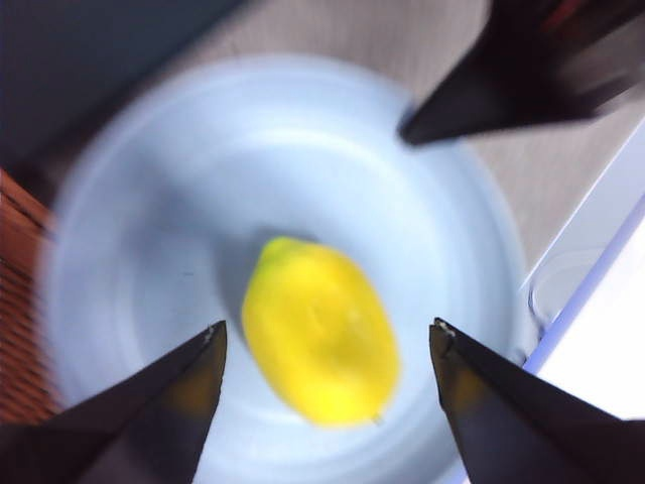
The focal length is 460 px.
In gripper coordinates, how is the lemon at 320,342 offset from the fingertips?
0.5cm to the left, 4.4cm down, 7.4cm forward.

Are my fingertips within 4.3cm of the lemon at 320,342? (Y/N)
N.

